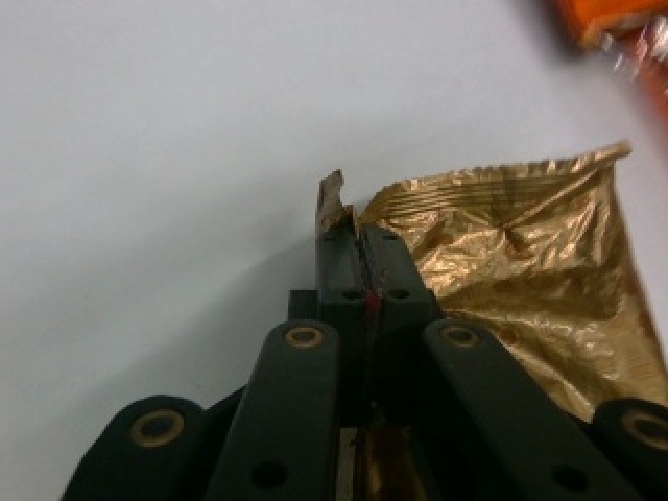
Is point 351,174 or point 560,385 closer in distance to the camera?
point 560,385

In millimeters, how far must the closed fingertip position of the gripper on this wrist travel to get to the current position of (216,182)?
48

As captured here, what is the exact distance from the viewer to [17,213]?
12.0 cm

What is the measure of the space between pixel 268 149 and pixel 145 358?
0.066 meters

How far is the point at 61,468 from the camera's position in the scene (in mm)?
100

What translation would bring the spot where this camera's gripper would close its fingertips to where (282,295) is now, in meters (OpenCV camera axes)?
(-0.018, 0.004, 0.003)

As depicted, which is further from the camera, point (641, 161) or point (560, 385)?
point (641, 161)

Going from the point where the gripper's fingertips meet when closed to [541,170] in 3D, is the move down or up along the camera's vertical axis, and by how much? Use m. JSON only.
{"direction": "up", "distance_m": 0.024}

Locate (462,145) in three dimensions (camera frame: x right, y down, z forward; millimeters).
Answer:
(38, -31, 135)

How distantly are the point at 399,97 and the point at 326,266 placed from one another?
81 millimetres

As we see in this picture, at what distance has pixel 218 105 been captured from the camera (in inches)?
5.34

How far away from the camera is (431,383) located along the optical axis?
6.5 cm

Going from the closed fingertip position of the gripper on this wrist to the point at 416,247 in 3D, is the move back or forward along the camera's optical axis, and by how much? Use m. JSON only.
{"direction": "back", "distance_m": 0.019}

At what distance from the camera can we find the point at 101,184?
0.125 meters

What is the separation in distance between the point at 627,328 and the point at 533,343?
1.8 centimetres

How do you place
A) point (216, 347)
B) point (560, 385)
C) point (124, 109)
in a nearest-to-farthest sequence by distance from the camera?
point (560, 385), point (216, 347), point (124, 109)

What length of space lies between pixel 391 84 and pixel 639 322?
94mm

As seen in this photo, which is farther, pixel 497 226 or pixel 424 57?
pixel 424 57

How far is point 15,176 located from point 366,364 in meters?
0.115

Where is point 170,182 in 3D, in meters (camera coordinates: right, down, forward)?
(-0.046, -0.019, 0.126)

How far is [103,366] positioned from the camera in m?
0.108

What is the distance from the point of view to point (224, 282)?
4.61 inches

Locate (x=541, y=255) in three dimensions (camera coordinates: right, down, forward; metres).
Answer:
(0.042, 0.001, 0.094)

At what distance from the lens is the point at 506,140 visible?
13.7 cm

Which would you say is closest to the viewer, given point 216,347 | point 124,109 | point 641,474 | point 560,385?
point 641,474

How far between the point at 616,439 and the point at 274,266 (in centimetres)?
8.4

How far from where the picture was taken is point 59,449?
0.101 meters
